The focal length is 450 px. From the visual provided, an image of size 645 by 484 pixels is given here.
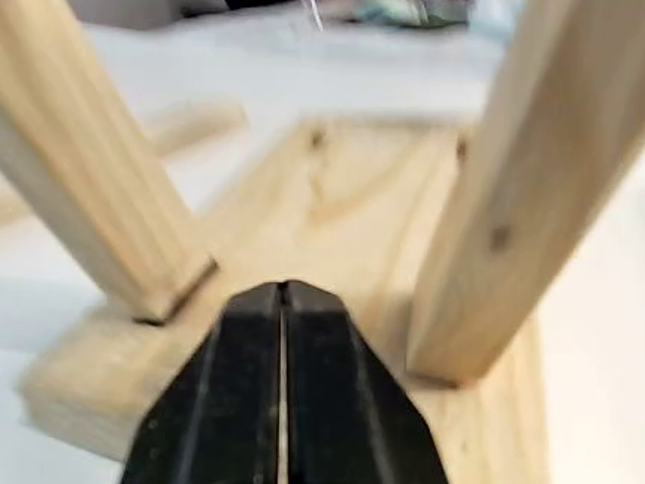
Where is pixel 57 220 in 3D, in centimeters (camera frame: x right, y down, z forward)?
(-7.0, -0.6, 11.4)

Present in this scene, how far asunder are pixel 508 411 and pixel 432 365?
1.8 cm

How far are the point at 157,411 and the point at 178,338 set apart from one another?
0.07 m

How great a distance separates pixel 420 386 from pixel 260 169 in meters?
0.15

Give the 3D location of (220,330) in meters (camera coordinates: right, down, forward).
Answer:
(-0.017, 0.015, 0.073)

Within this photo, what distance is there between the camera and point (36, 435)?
0.12 m

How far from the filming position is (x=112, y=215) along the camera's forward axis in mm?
116

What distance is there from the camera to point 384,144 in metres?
0.26

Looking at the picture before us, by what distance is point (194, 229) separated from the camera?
0.14 m

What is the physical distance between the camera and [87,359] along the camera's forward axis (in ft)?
0.40

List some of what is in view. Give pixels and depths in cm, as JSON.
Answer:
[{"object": "board", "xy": [382, 199], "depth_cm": 20.0}]

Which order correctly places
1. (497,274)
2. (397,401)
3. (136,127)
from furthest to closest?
(136,127), (497,274), (397,401)

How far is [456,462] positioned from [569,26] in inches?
3.06

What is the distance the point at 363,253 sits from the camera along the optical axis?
162 millimetres

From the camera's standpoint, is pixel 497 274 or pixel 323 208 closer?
pixel 497 274

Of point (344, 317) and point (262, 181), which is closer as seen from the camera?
point (344, 317)

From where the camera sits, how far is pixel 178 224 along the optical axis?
0.448 feet

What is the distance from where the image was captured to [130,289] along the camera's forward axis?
125 mm
